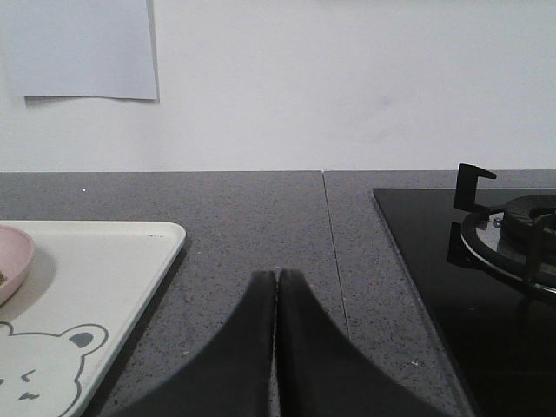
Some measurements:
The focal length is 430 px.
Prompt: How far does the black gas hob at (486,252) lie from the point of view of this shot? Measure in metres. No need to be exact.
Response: 0.38 m

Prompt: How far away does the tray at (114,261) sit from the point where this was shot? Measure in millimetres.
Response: 399 mm

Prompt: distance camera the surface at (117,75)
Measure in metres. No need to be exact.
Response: 0.62 m

